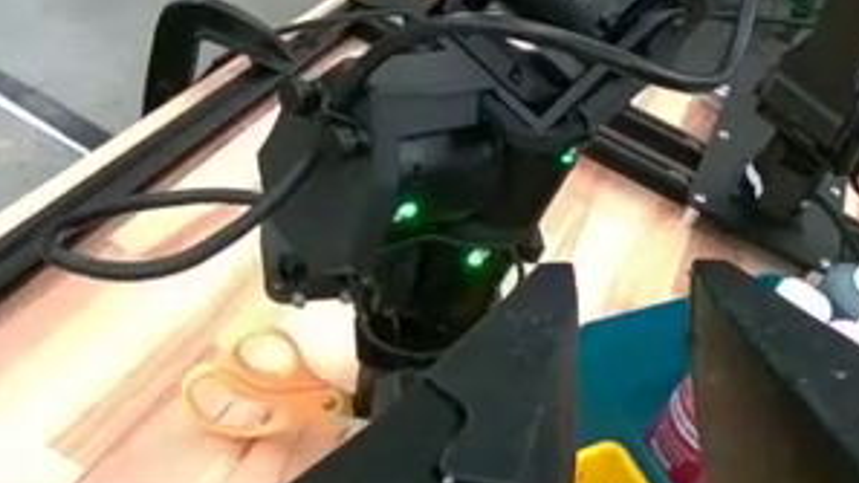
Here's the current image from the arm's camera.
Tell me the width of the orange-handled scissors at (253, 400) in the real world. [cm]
6.3 centimeters
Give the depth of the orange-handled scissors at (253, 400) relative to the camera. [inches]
18.8 inches
